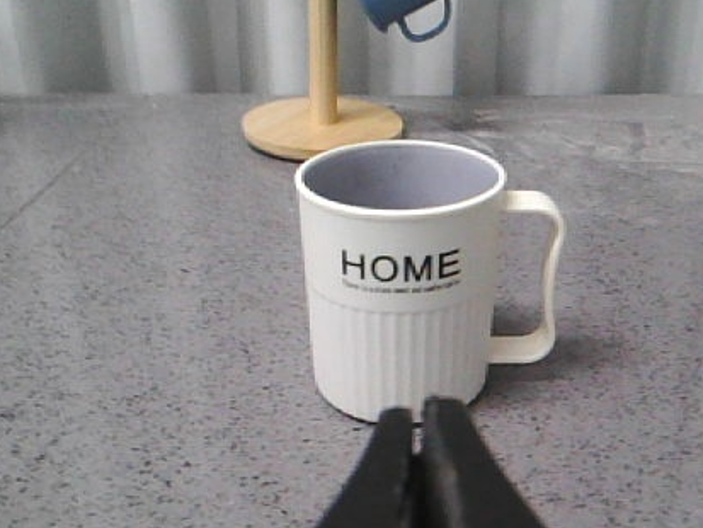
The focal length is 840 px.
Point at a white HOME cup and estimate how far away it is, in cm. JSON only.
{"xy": [400, 215], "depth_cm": 29.5}
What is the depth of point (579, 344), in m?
0.395
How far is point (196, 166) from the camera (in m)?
0.600
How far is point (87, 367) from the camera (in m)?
0.374
